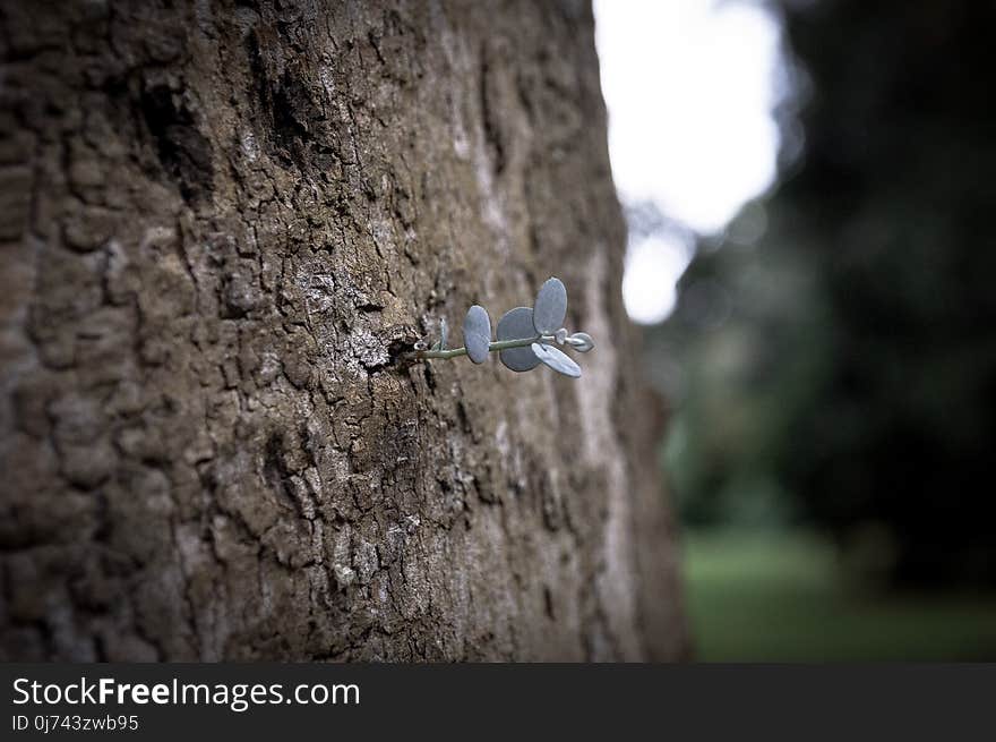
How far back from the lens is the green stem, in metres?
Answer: ~0.43 m.
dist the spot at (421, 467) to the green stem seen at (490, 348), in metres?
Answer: ~0.08 m.
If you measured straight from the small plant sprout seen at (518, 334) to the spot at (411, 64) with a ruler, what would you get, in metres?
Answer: ~0.16 m.
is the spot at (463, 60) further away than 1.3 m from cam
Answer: No.
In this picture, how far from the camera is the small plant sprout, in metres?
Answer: ~0.44 m.
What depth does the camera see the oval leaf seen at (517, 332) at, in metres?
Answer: ~0.44 m.
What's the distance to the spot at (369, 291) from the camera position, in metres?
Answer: ~0.45 m.
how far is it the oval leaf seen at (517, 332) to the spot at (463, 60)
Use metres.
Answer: ~0.18 m.
